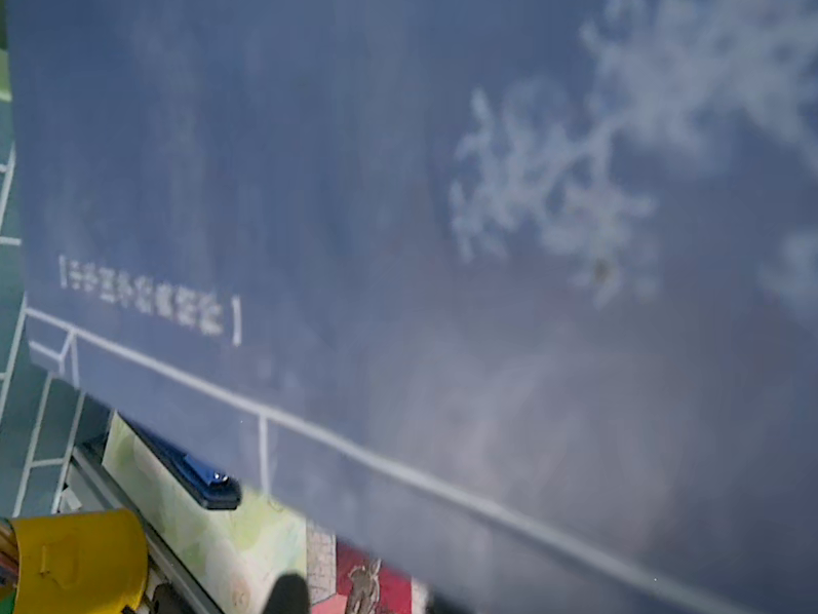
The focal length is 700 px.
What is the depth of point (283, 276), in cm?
7.4
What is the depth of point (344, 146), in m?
0.064
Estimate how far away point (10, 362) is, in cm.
68.2
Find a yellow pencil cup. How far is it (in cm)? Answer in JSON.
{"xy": [80, 551], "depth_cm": 58.2}
